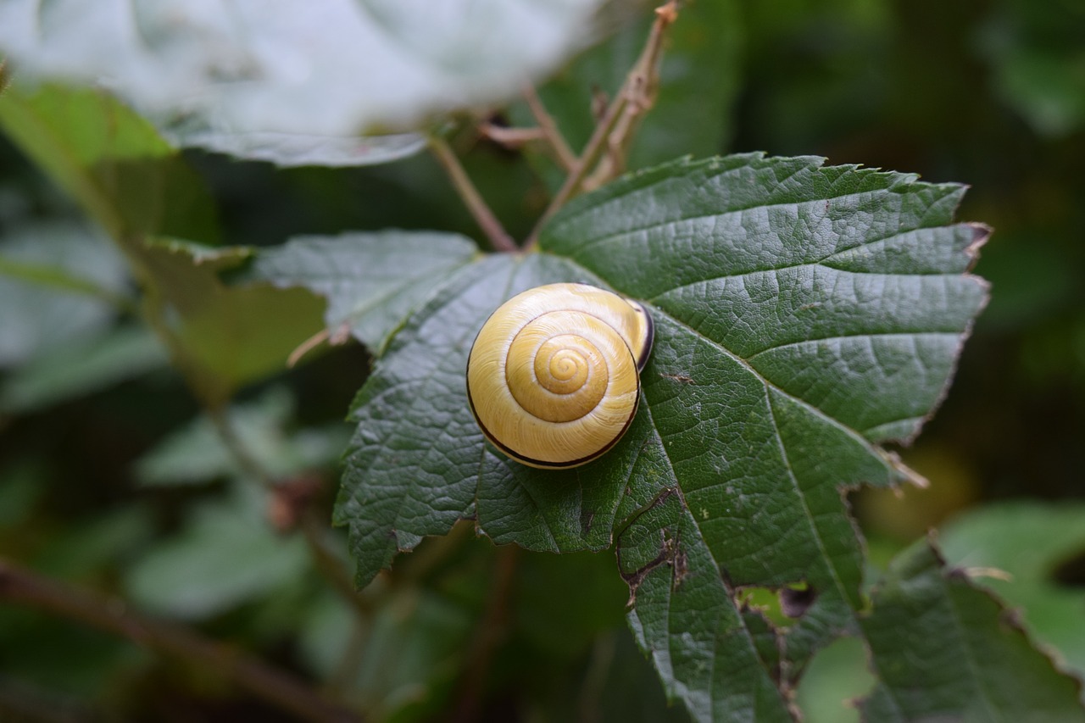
I'd like to know the width of the yellow spiral shell at (559, 372). Answer: My estimate is 2.0 centimeters.
how wide would u say the thorny stem at (472, 197) is Answer: Just about 0.2 centimeters.
Looking at the picture, what's the actual width of the plant stem at (487, 634)? Answer: The plant stem at (487, 634): about 0.3 centimeters.
What's the physical length of the green leaf at (715, 416)? Answer: About 7.1 centimeters, I think.
